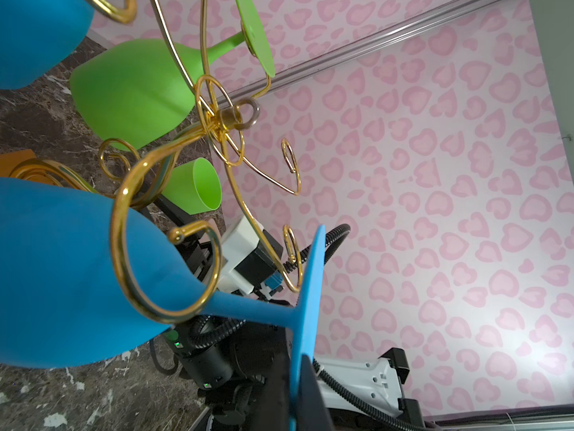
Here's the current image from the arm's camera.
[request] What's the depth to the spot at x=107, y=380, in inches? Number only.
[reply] 15.3
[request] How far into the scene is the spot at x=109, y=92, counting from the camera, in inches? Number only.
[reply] 9.4
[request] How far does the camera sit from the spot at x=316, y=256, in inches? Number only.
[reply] 3.7
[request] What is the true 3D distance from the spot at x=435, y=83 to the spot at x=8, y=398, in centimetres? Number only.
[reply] 99.5
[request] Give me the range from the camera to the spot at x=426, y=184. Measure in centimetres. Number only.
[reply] 76.0
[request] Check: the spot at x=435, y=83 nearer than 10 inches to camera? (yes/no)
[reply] no
